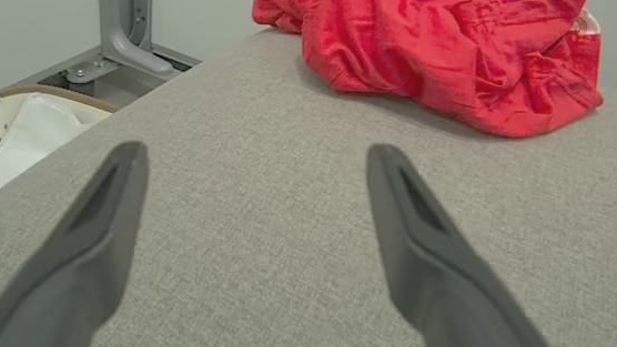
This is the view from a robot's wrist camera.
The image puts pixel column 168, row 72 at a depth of one hundred centimetres.
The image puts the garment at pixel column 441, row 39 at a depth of thirty-nine centimetres.
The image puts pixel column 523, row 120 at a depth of forty centimetres.
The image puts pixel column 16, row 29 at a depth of eighty centimetres.
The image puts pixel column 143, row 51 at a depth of one hundred one centimetres.
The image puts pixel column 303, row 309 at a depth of twenty-six centimetres.
